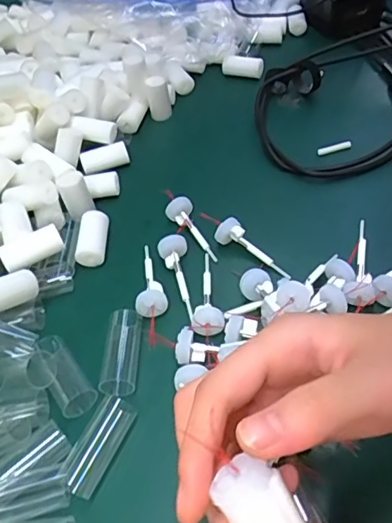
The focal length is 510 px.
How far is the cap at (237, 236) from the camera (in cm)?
37.4
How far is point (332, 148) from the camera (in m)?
0.450
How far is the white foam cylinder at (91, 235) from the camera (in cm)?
38.7
